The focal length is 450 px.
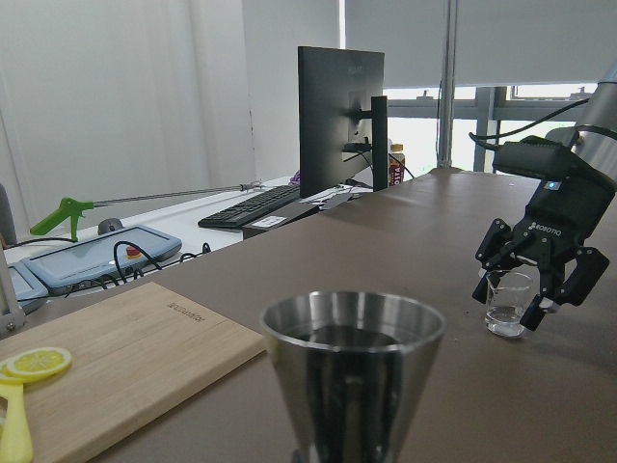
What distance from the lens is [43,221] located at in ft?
3.732

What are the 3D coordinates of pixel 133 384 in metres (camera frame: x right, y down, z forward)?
(-0.167, 0.143, 0.426)

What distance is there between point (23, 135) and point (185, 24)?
101.9 centimetres

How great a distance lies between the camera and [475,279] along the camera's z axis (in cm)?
64.9

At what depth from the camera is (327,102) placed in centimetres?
102.1

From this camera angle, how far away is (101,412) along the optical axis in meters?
0.392

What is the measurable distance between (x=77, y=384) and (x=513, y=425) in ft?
1.308

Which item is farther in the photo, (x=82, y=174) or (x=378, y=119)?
(x=82, y=174)

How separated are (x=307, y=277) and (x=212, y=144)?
84.05 inches

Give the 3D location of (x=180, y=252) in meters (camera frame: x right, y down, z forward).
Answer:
(-0.310, 0.044, 1.084)

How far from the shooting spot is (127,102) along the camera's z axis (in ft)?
8.533

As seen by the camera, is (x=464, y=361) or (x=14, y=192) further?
(x=14, y=192)

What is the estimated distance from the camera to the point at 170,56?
253.6cm

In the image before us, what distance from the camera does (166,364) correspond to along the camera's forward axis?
0.456 meters

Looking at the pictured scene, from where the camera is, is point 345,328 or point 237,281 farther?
point 237,281

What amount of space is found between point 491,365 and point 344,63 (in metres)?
0.835

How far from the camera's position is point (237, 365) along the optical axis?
1.543 feet
